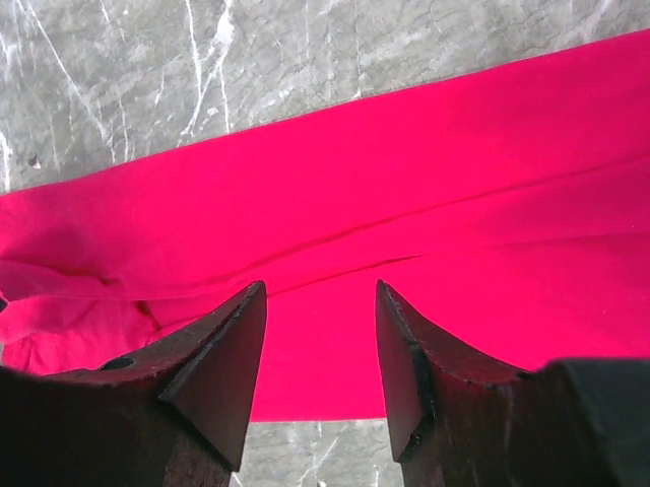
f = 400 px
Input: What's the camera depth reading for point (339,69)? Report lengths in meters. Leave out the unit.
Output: 0.246
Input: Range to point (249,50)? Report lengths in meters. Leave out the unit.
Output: 0.264
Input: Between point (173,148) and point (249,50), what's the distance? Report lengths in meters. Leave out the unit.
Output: 0.095
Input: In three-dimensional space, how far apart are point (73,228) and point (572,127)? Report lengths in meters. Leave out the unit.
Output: 0.388
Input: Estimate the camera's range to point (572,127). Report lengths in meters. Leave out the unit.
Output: 0.207
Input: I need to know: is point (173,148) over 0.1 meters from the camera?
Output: yes
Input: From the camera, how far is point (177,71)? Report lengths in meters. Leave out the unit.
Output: 0.287
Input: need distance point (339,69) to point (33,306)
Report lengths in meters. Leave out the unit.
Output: 0.374
